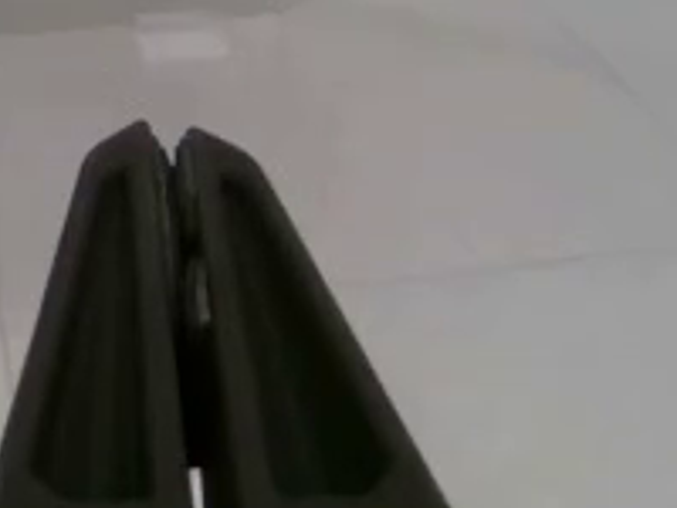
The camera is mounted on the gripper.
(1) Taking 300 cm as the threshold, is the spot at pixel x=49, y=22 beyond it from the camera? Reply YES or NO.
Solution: NO
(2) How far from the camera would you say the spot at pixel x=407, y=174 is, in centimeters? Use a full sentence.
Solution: The spot at pixel x=407, y=174 is at a depth of 114 cm.
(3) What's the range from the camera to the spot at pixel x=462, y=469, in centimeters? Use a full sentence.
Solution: The spot at pixel x=462, y=469 has a depth from the camera of 89 cm.
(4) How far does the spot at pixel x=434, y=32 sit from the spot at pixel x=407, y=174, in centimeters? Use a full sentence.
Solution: The spot at pixel x=434, y=32 lies at a distance from the spot at pixel x=407, y=174 of about 27 cm.
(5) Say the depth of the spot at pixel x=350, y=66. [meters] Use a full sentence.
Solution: The estimated depth of the spot at pixel x=350, y=66 from the camera is 1.26 m.
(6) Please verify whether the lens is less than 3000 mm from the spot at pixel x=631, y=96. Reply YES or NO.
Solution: YES
